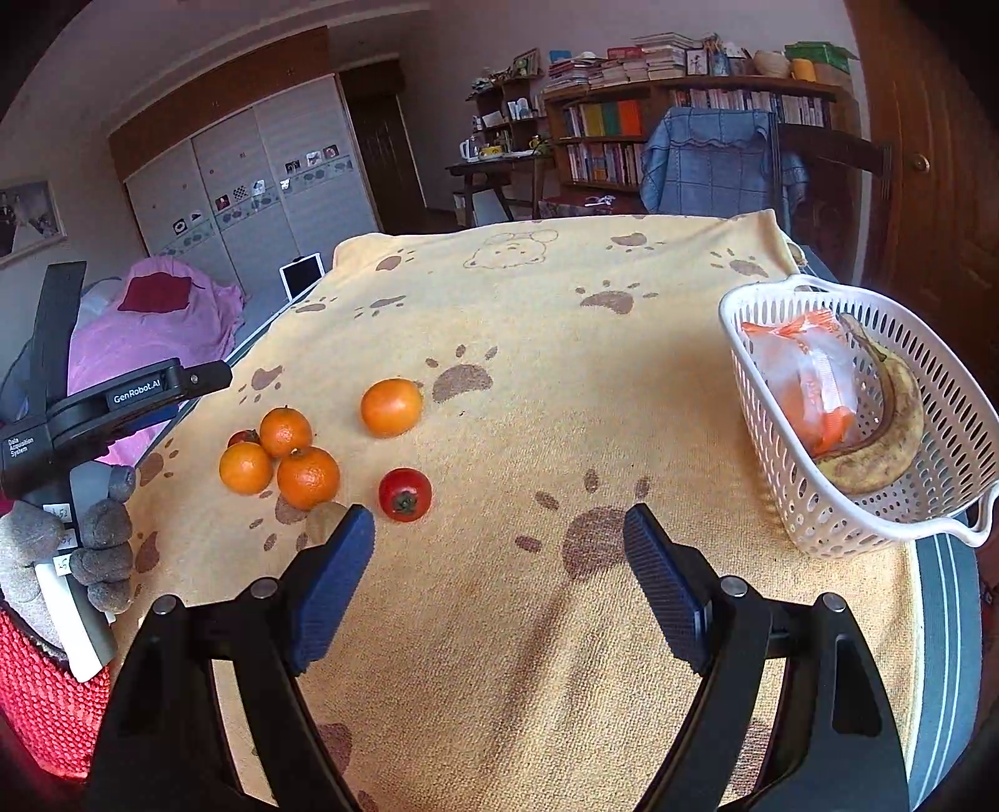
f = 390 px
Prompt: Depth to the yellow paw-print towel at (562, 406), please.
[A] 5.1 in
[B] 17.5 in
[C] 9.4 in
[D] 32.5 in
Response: [C] 9.4 in

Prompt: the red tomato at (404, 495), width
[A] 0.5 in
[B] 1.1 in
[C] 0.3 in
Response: [B] 1.1 in

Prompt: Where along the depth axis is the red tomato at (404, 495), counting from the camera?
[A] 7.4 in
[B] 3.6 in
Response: [A] 7.4 in

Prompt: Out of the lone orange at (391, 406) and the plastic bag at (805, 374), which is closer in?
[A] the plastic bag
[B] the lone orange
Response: [A] the plastic bag

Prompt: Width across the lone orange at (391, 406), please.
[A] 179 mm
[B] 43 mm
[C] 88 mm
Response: [B] 43 mm

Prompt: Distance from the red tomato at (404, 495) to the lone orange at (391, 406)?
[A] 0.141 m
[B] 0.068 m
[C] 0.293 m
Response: [B] 0.068 m

